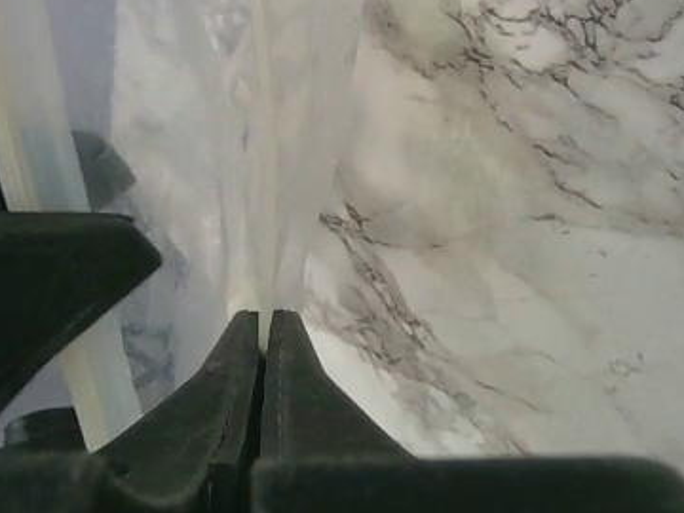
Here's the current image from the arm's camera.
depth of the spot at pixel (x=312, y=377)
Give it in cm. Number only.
10.7
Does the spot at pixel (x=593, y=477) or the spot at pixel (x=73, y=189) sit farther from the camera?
spot at pixel (x=73, y=189)
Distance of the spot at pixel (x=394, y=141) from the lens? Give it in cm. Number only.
29.0
